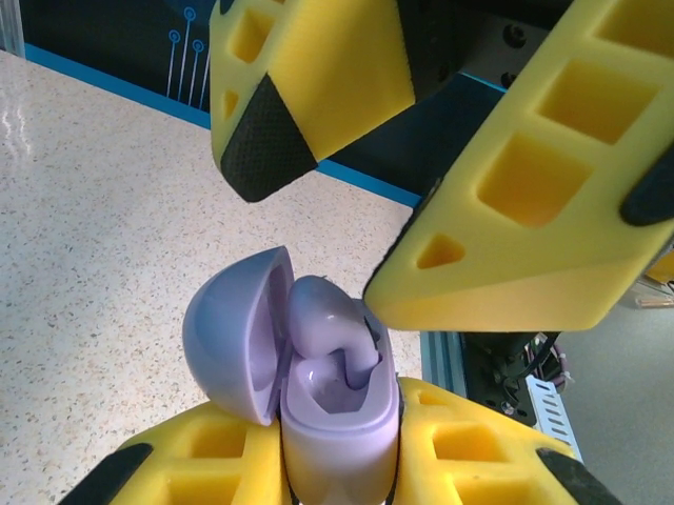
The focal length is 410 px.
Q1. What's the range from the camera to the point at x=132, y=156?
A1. approx. 510 mm

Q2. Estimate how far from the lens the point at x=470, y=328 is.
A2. approx. 69 mm

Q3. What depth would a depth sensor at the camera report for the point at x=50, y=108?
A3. approx. 524 mm

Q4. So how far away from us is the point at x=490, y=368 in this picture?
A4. approx. 437 mm

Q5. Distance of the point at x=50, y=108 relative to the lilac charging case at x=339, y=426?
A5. approx. 630 mm

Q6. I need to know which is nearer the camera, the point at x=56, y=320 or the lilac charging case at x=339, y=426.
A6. the lilac charging case at x=339, y=426

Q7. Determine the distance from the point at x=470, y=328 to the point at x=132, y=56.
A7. approx. 743 mm

